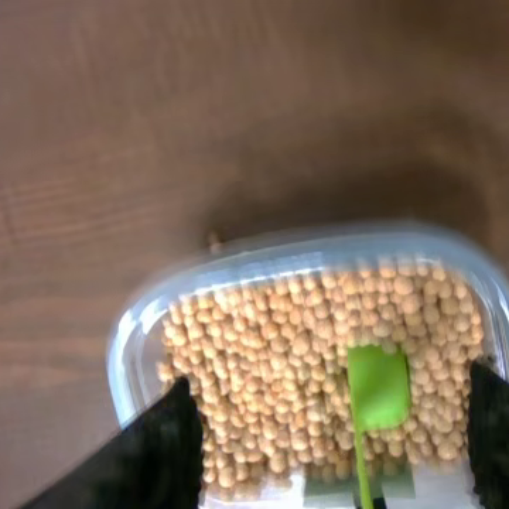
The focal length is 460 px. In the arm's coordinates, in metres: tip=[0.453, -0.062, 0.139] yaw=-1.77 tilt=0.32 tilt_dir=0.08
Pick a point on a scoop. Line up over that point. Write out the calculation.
Scoop: at (376, 368)
Going straight down, the gripper lands at: (341, 316)
Error right in the picture ≈ 0.013 m
Error up in the picture ≈ -0.021 m
Picture right, in the arm's axes = (cos(yaw), sin(yaw)) = (cos(-1.77), sin(-1.77)) = (-0.198, -0.980)
Picture up, in the arm's axes = (-sin(yaw), cos(yaw)) = (0.980, -0.198)
Move = error right × picture right + error up × picture up = 0.013 × (-0.198, -0.980) + (-0.021) × (0.980, -0.198) = (-0.023, -0.009) m
New position = tip + move = (0.453, -0.062) + (-0.023, -0.009) = (0.430, -0.071) m
Distance to move = √((-0.023)² + (-0.009)²) = 0.025 m
Already lined up (within 0.02 m)? 0.025 ≥ 0.02, so no
